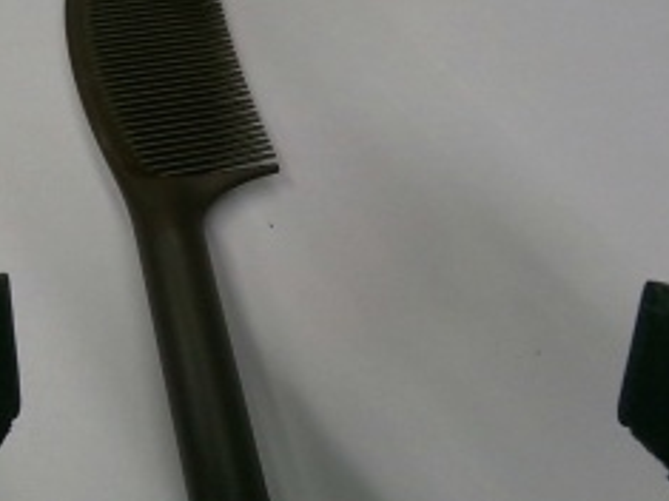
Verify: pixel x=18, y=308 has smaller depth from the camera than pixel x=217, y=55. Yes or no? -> yes
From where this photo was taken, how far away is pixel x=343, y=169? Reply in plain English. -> Around 190 mm.
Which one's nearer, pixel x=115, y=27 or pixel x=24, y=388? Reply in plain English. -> Looks like pixel x=24, y=388.
